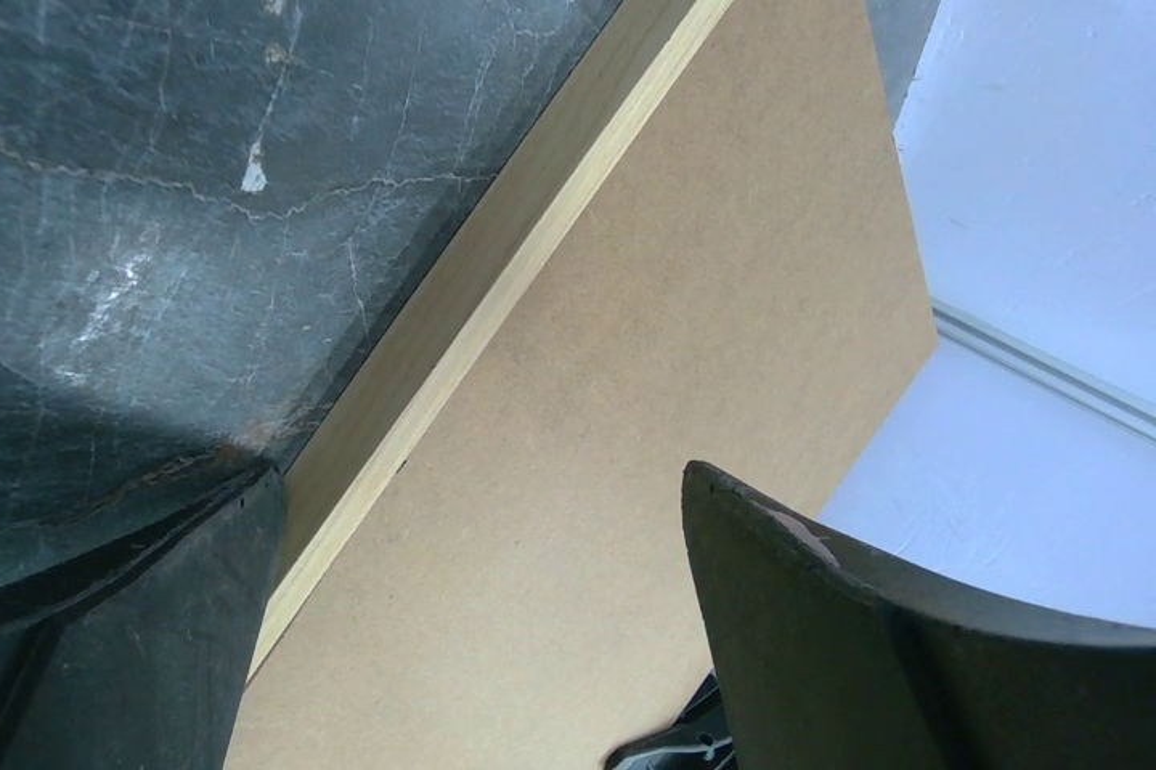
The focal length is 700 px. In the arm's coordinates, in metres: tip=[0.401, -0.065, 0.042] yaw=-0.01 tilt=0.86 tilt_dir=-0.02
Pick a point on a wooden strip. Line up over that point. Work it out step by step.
Wooden strip: pixel (614, 89)
Where the gripper would land: (412, 426)
Error right in the picture ≈ 0.071 m
Error up in the picture ≈ 0.051 m
Picture right, in the arm's axes = (cos(yaw), sin(yaw)) = (cos(-0.01), sin(-0.01)) = (1.000, -0.010)
Picture up, in the arm's axes = (-sin(yaw), cos(yaw)) = (0.010, 1.000)
Move = error right · picture right + error up · picture up = 0.071 · (1.000, -0.010) + 0.051 · (0.010, 1.000) = (0.072, 0.050) m
Goal = tip + move = (0.401, -0.065) + (0.072, 0.050) = (0.473, -0.015) m
Distance to move = √(0.072² + 0.050²) = 0.088 m
Lined up already (within 0.02 m)? 0.088 ≥ 0.02, so no
